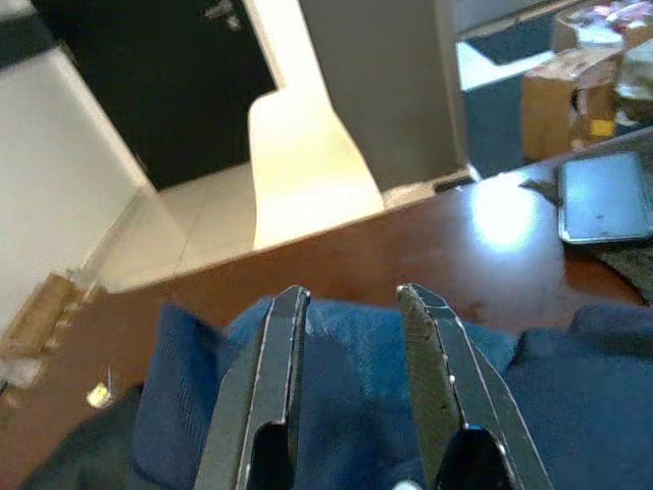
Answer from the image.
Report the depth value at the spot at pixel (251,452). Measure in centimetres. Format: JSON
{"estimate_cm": 6.2}
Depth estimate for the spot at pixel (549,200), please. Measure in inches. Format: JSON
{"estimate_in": 18.9}
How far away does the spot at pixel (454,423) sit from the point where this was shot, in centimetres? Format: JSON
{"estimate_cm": 6.8}
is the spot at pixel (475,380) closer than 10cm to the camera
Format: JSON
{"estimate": true}
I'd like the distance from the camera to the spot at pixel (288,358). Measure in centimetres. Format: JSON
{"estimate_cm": 7.7}
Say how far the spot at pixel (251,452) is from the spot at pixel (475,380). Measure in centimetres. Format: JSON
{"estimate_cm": 4.0}
